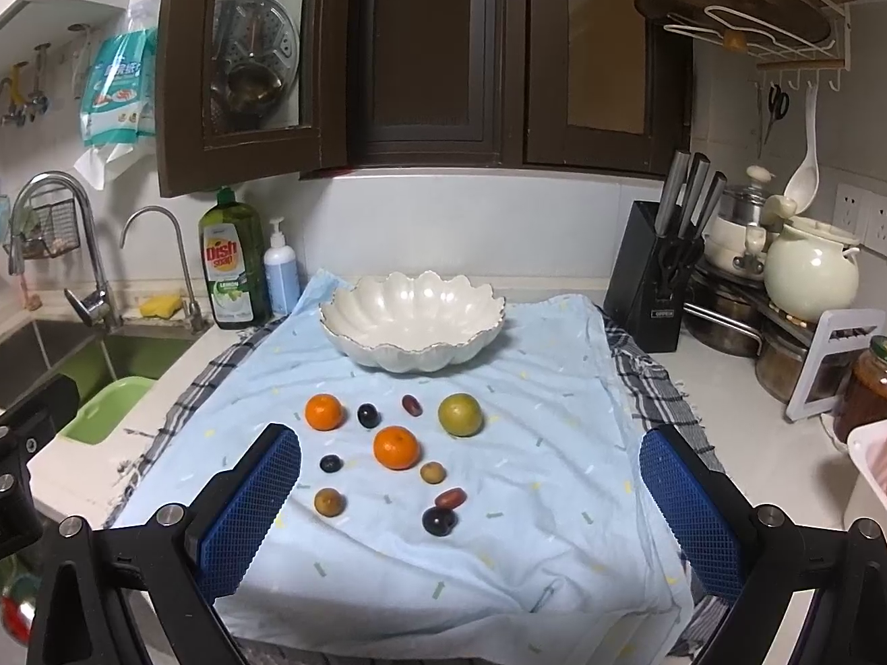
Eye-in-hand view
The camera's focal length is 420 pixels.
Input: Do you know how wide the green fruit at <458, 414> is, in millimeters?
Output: About 48 millimeters
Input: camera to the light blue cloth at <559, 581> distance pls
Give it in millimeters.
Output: About 265 millimeters
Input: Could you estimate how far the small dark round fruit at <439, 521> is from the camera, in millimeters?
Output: About 325 millimeters
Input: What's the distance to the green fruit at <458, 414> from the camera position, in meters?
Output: About 0.440 meters
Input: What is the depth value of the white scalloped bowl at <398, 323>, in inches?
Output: About 27.6 inches
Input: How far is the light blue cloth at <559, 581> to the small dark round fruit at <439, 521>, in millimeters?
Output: About 117 millimeters
